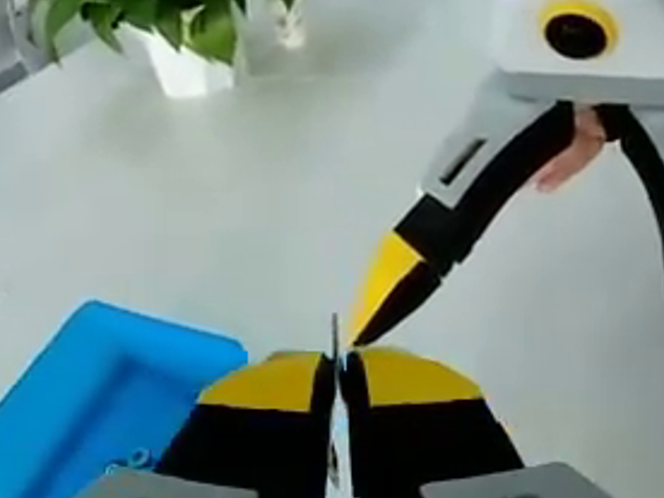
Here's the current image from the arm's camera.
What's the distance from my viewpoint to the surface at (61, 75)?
35.6 inches
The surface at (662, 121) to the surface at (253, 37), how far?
31.9 inches
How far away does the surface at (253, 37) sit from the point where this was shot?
33.3 inches
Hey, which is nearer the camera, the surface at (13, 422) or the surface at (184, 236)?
the surface at (13, 422)
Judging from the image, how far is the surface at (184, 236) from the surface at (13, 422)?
8.8 inches
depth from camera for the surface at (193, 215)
17.5 inches
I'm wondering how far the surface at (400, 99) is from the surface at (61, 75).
29.7 inches
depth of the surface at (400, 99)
21.8 inches
